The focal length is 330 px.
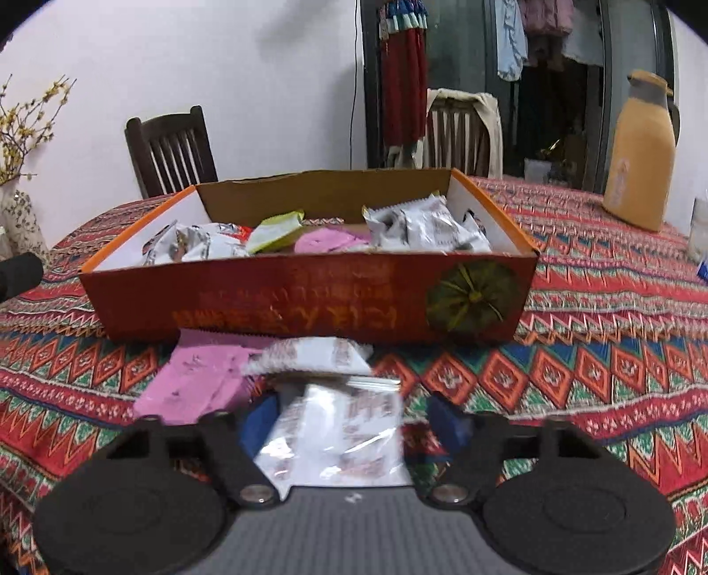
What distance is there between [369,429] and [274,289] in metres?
0.10

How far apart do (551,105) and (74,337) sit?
13.266ft

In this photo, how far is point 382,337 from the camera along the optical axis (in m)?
0.21

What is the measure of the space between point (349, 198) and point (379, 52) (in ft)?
4.49

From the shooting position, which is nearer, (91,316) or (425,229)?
(425,229)

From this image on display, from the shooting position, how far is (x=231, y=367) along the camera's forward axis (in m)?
0.18

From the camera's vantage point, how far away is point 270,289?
0.620 feet

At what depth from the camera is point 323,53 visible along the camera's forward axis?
1.37 m

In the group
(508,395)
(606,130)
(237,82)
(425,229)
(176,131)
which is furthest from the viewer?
(606,130)

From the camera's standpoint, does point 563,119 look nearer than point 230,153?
No

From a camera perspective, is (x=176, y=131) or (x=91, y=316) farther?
(x=176, y=131)

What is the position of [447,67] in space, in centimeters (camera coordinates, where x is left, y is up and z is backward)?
(-54.7, 149.0, -146.7)

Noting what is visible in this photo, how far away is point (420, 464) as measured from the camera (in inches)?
5.86

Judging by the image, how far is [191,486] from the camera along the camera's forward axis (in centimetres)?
5.3

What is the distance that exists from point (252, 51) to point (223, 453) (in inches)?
77.95

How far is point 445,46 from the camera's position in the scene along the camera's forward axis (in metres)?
1.38

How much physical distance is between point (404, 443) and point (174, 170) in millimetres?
1096

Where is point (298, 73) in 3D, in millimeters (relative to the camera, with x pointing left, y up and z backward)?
(312, 1358, -1427)

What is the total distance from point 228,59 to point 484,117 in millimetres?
1246

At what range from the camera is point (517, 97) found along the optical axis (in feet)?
8.13

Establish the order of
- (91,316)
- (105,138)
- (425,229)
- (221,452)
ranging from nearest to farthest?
(221,452) < (425,229) < (91,316) < (105,138)

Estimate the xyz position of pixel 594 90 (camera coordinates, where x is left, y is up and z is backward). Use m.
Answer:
(-2.623, 2.516, -2.201)

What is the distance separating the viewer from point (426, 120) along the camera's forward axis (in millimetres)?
1282
